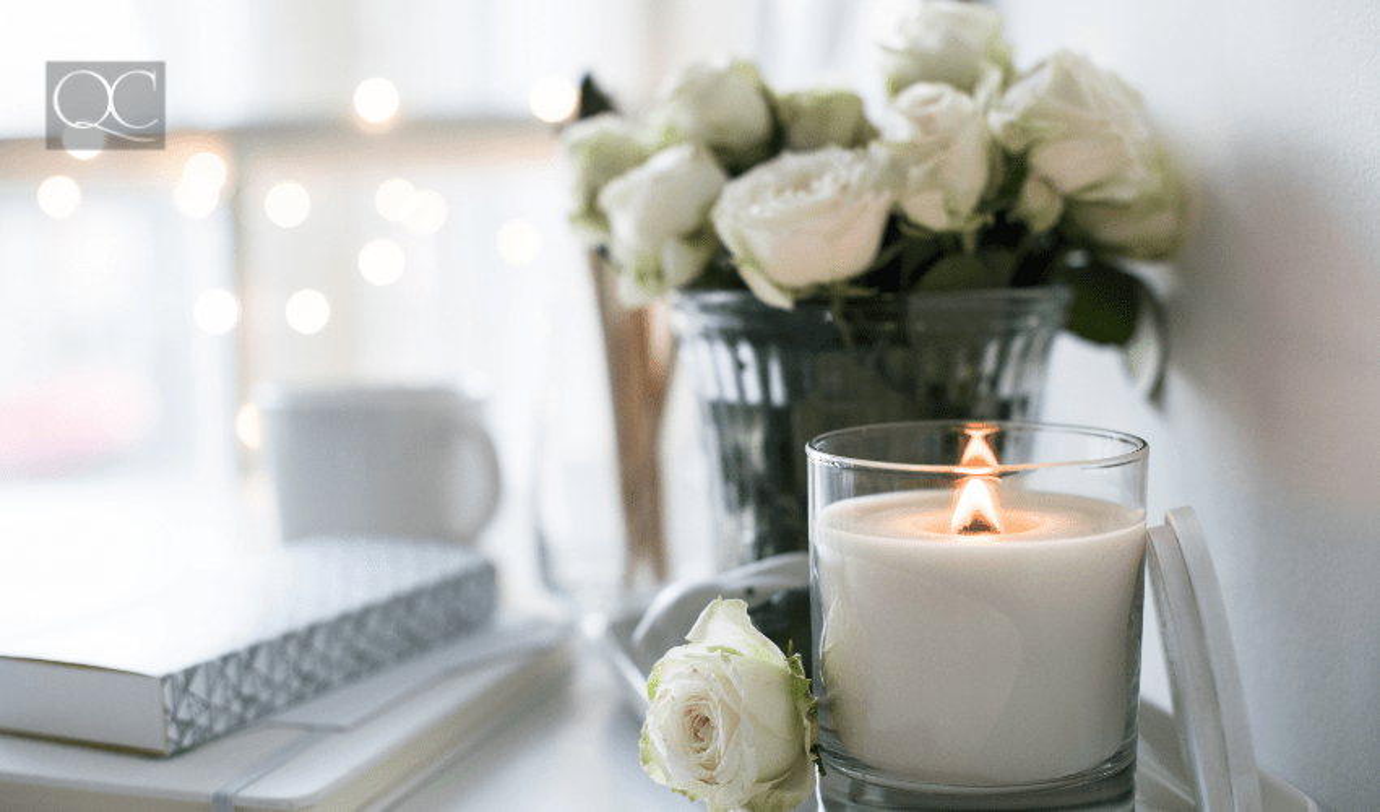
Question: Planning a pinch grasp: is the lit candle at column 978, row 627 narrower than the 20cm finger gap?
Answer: Yes

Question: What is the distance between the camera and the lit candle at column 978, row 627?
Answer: It's 34.6cm away.

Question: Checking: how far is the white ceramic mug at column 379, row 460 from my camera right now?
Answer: 66.6cm.

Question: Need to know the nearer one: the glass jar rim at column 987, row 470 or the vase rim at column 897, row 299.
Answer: The glass jar rim, it seems.

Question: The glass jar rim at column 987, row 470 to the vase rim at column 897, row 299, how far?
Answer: Around 11.7cm, point to point.

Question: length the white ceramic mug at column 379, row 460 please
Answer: 11.6cm.

